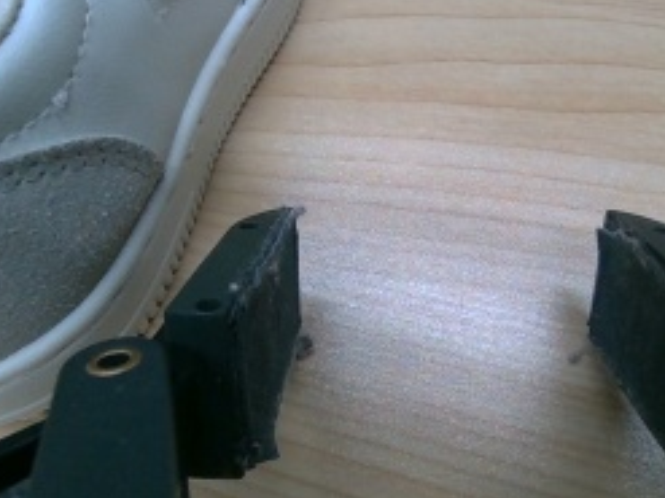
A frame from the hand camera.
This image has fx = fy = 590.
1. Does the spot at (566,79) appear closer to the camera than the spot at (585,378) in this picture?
no
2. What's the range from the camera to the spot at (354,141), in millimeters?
129 millimeters
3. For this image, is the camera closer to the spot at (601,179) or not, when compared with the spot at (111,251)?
no
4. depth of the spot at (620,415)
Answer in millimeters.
96 millimeters
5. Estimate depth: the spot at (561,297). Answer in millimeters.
107 millimeters
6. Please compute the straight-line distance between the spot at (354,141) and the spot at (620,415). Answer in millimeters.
76 millimeters
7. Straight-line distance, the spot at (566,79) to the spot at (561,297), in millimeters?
56 millimeters
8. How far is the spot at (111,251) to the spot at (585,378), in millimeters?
82 millimeters
